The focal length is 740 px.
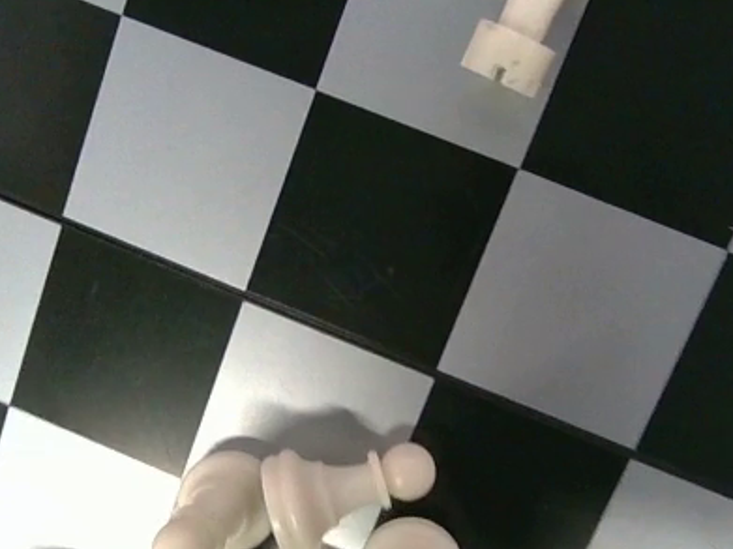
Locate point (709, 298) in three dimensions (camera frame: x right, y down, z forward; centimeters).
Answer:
(4.9, 0.3, 10.2)

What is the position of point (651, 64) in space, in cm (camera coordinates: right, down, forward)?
(3.9, -2.9, 10.1)

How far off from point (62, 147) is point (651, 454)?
0.101 metres

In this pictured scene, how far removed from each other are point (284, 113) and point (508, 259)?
0.039 meters

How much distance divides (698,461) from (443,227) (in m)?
0.051

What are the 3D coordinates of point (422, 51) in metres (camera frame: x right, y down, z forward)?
(0.008, -0.031, 0.107)

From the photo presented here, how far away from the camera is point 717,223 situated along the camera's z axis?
10.1 cm

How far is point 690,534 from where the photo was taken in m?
0.105

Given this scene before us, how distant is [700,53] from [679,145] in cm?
1.2

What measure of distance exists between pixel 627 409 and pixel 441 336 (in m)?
0.029

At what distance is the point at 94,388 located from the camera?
119mm

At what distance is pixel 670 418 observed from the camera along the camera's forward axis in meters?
0.104

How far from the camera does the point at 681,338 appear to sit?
0.103 m

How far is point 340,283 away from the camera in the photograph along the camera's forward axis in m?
0.111

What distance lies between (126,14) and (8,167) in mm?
30

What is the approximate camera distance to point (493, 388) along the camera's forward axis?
0.108 m

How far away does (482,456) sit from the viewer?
10.9cm

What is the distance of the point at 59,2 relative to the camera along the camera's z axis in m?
0.115
